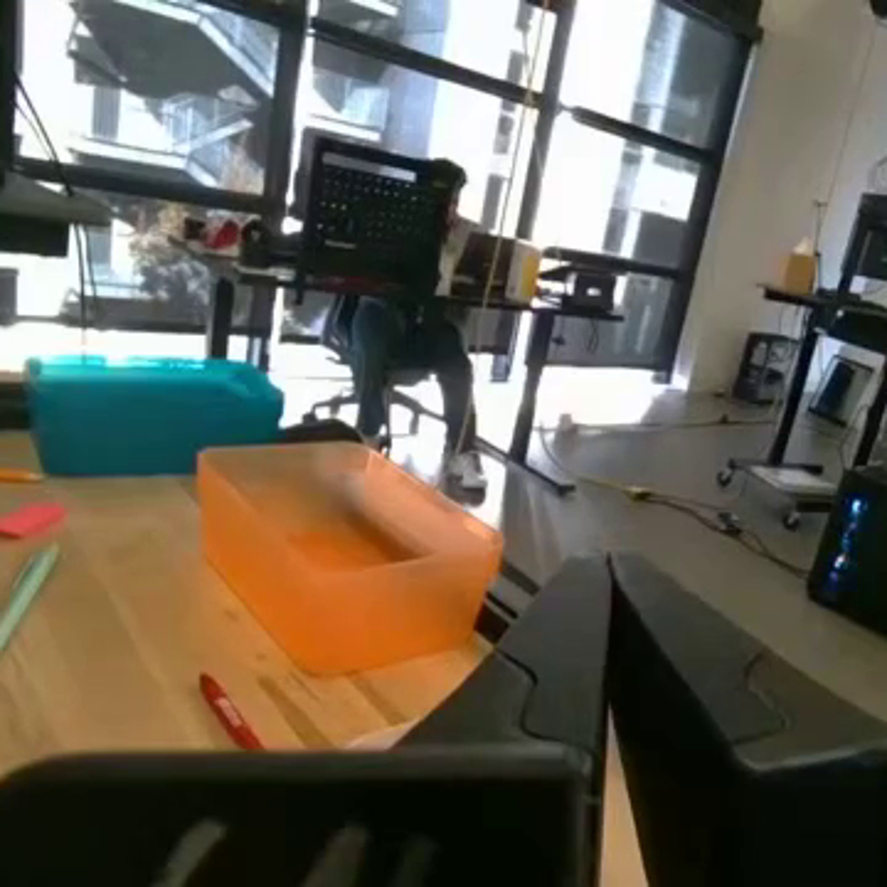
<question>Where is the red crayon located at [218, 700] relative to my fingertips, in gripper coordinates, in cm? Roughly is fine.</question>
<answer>Move the gripper 17 cm to the left, 19 cm down and 22 cm forward.</answer>
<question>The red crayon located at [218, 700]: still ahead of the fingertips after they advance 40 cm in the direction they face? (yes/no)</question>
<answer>no</answer>
